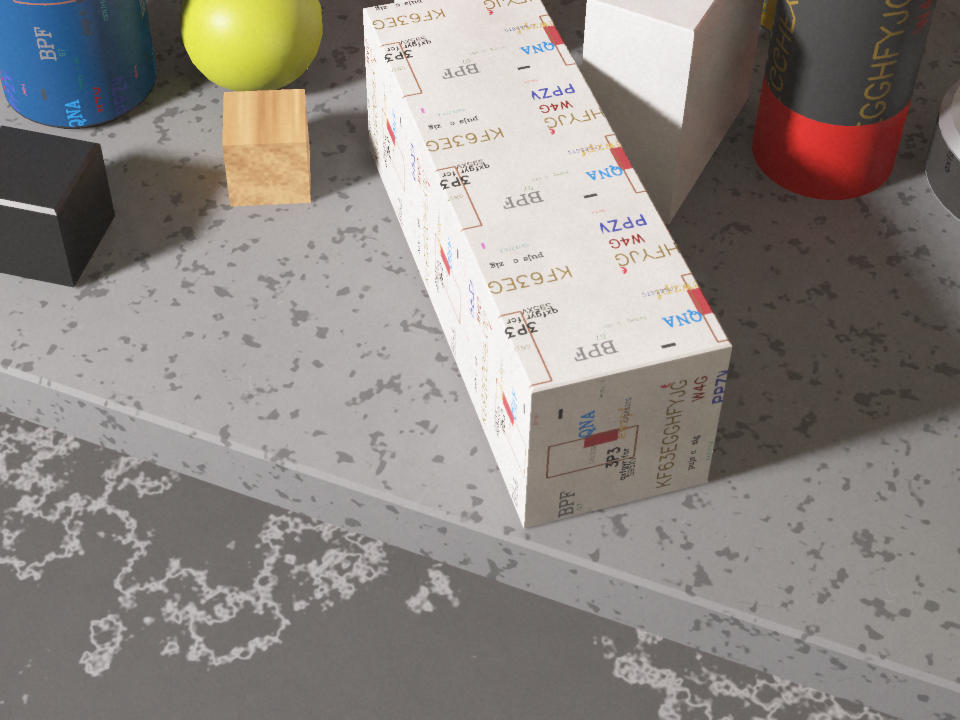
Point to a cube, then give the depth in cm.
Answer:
[51, 205], 63.2 cm

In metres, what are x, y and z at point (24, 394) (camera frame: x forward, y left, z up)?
(0.640, 0.172, -0.013)

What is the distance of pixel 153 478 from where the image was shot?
1744mm

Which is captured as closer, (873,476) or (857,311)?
(873,476)

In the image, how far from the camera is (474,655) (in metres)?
1.609

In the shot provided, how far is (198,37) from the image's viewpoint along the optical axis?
70.7 cm

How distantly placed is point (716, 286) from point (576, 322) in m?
0.131

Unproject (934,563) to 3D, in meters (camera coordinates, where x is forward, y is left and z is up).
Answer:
(0.580, -0.156, -0.070)

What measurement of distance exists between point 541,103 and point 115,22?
7.42 inches

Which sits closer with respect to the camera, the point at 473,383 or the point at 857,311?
the point at 473,383

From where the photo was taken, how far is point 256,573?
65.67 inches

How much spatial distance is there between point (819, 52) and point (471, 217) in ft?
0.535

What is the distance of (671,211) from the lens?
68.4 centimetres

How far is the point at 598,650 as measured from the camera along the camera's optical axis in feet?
5.298

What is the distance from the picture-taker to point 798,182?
69.8 cm

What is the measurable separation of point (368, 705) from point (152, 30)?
0.932 meters

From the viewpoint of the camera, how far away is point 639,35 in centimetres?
62.8
